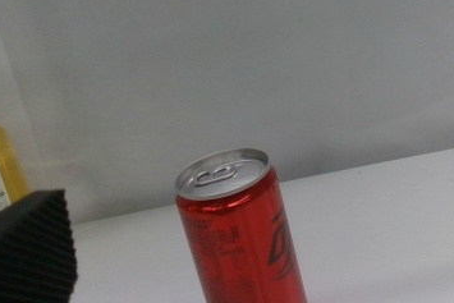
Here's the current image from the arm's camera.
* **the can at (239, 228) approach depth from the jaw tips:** 14.9 centimetres
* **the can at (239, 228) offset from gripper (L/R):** 3.3 centimetres to the left
